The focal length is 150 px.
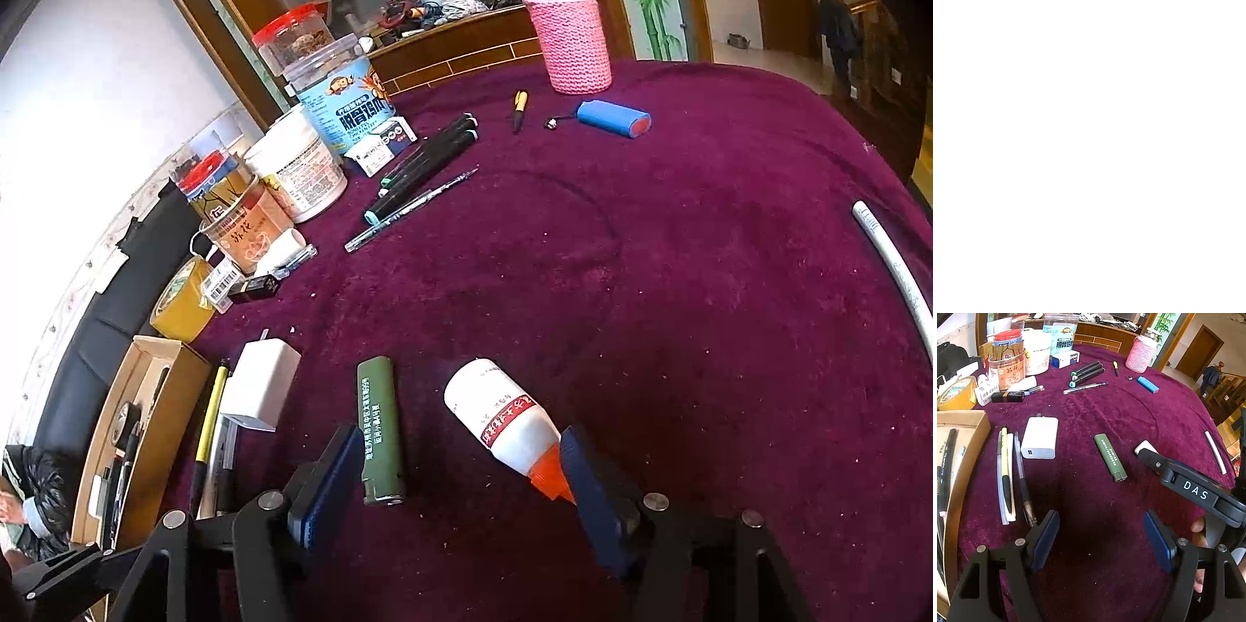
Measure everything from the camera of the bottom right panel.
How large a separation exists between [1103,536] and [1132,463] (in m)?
0.121

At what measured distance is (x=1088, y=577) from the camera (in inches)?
5.38

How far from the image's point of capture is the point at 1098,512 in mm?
178

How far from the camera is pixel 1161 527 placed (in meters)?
0.080

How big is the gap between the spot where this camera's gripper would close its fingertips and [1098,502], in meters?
0.057

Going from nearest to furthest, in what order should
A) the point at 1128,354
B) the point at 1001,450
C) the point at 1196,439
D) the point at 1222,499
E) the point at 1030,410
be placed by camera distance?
1. the point at 1222,499
2. the point at 1001,450
3. the point at 1030,410
4. the point at 1196,439
5. the point at 1128,354

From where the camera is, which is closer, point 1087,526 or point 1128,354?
point 1087,526

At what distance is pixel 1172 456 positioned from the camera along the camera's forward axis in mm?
258

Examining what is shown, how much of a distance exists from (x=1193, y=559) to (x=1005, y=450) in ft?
0.713

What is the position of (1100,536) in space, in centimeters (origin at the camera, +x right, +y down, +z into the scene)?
(1.1, 8.4, 16.5)

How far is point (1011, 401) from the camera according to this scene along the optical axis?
0.238 metres

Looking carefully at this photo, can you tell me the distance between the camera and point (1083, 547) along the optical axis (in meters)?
0.154

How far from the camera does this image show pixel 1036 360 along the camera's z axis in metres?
0.260

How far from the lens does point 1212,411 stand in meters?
1.939

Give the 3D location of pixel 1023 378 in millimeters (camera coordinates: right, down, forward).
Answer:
(-158, -201, 261)

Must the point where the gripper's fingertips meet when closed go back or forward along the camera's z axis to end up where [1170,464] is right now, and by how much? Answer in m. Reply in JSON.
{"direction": "back", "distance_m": 0.025}

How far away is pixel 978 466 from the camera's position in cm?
16.9

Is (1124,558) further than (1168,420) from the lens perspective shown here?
No

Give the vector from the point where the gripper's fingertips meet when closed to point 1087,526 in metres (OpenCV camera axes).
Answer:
(-0.015, 0.032, 0.038)

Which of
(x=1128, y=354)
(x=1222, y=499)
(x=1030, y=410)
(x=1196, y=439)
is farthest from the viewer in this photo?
(x=1128, y=354)

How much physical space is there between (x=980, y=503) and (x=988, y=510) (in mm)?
17

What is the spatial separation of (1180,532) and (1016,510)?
9.43 inches

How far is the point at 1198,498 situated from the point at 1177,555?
0.052 metres

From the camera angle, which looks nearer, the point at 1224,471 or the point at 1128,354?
the point at 1224,471

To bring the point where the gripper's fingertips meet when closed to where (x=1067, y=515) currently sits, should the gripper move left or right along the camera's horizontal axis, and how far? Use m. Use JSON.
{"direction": "left", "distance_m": 0.039}

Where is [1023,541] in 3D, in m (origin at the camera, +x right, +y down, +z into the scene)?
(-0.043, 0.045, 0.076)

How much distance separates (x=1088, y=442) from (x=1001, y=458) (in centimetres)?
13.1
